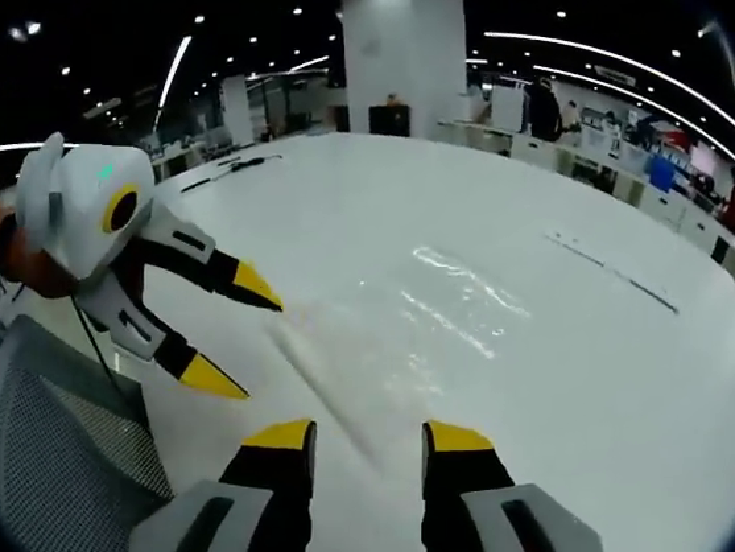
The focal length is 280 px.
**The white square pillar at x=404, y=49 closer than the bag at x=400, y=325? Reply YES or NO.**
NO

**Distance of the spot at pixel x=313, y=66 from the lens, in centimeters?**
Around 411.9cm

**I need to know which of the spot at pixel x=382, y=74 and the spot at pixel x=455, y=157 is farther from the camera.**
The spot at pixel x=382, y=74

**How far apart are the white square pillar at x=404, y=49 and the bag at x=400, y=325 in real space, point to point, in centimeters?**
Around 275.8cm

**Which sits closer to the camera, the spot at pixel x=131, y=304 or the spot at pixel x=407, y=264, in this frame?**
The spot at pixel x=131, y=304

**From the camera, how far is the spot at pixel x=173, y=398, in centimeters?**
Around 19.6cm

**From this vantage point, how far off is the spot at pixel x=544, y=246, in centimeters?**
Around 37.8cm

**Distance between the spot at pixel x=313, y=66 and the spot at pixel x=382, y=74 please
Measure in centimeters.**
Around 305.2cm

